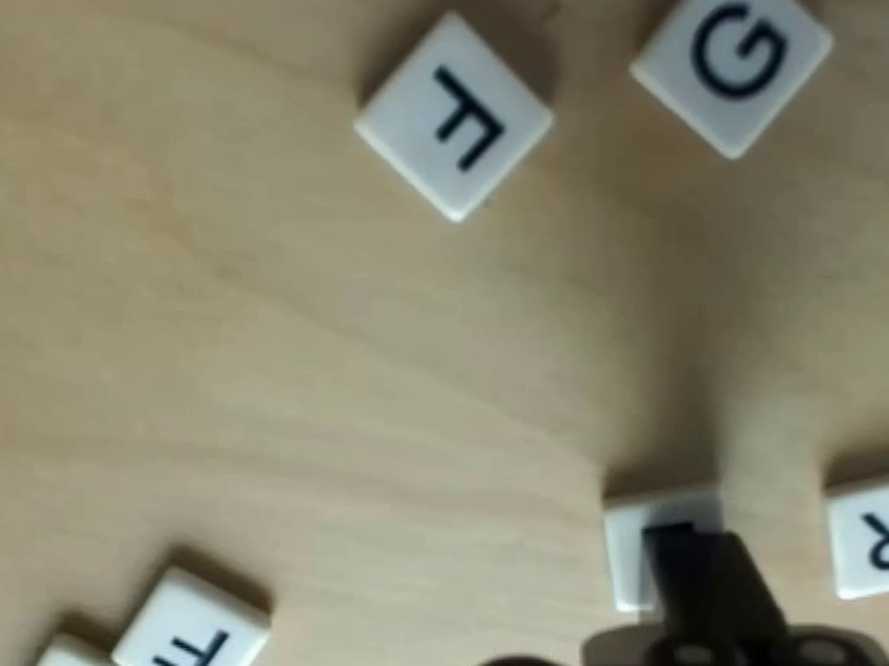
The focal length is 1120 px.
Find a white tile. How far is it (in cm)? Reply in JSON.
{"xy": [738, 46], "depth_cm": 13.8}
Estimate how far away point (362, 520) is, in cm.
17.0
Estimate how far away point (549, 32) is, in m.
0.141
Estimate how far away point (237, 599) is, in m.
0.175
